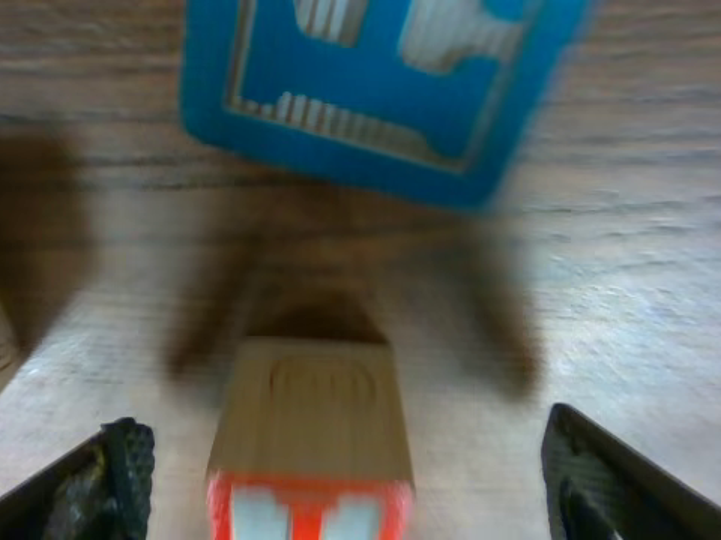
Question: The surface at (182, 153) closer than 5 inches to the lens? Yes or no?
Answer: yes

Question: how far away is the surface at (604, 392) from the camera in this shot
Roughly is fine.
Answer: 4 inches

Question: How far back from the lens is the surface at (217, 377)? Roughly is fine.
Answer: 4 inches

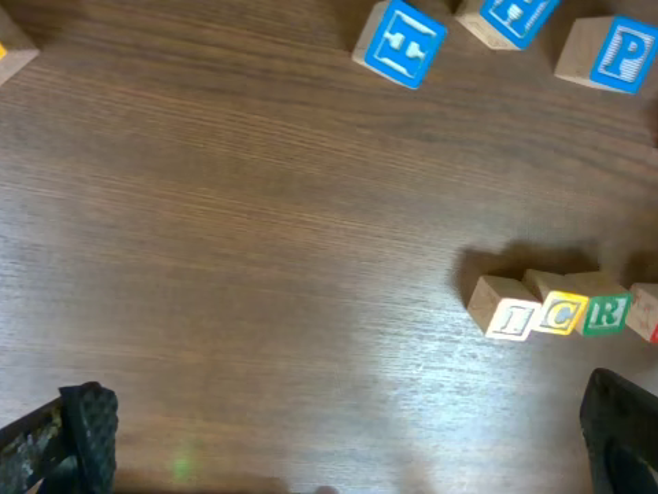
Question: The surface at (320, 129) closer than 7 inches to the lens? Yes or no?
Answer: no

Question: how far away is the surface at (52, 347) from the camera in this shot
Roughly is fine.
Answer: 11 inches

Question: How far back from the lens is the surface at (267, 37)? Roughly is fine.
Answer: 9 inches

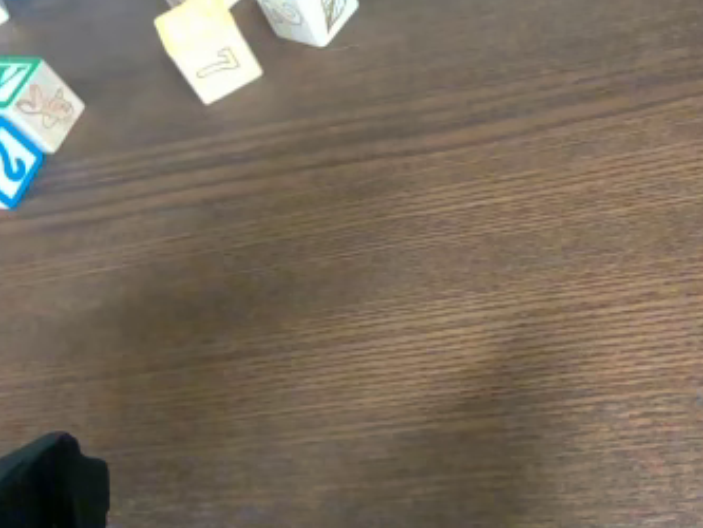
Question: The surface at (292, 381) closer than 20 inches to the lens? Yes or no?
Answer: yes

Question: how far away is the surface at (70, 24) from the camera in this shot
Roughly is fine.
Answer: 15 inches

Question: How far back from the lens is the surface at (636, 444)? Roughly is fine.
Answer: 7 inches

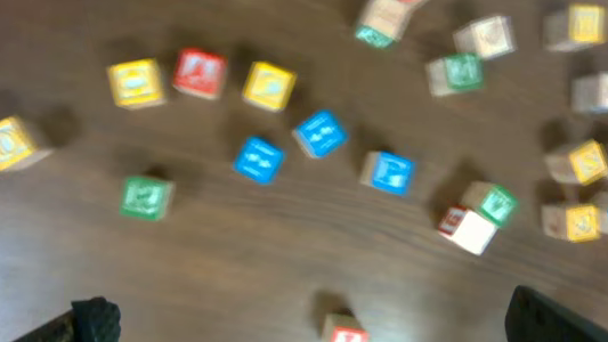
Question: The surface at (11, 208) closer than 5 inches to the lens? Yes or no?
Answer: no

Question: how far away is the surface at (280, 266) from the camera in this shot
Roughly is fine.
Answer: 13 inches

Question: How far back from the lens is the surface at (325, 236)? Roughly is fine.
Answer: 14 inches

